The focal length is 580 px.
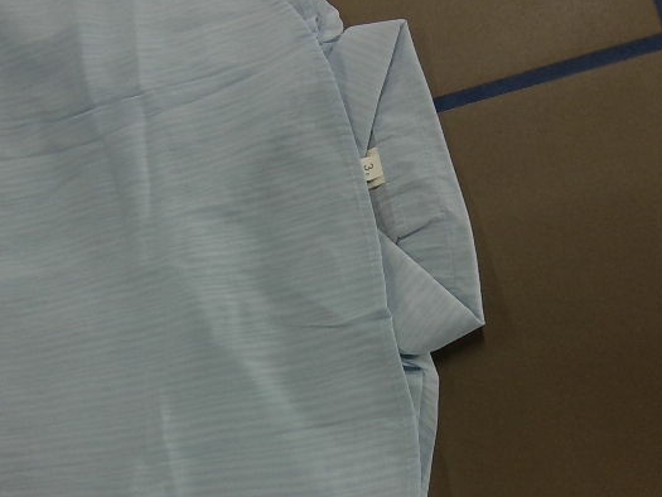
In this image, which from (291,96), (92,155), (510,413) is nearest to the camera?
(510,413)

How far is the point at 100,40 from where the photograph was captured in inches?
18.18

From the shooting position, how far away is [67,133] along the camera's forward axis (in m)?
0.45

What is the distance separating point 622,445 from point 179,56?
1.247 ft

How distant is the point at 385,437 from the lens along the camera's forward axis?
324mm

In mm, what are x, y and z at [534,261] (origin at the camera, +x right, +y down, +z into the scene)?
(112, 7, 323)

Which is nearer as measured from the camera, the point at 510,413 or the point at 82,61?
the point at 510,413

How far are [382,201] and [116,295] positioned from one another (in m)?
0.20

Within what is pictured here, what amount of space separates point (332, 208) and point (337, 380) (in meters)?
0.10

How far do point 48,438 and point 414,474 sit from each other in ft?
0.82

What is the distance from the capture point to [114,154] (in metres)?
0.43

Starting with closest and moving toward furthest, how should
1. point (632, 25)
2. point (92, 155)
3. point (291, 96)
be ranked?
point (632, 25) → point (291, 96) → point (92, 155)

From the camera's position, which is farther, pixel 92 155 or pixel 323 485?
pixel 92 155

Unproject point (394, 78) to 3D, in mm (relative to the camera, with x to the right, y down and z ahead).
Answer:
(40, -107, 372)

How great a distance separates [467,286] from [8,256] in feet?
1.11

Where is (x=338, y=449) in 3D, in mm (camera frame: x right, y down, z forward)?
(4, 115, 329)

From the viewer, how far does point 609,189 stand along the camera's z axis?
31.9cm

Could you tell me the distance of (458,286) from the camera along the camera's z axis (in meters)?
0.33

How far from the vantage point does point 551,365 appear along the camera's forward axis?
1.010 feet

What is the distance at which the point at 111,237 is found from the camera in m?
0.41

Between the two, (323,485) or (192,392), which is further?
(192,392)

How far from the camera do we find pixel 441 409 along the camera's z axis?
31.9 cm

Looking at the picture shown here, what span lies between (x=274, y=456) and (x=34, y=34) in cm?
39.6
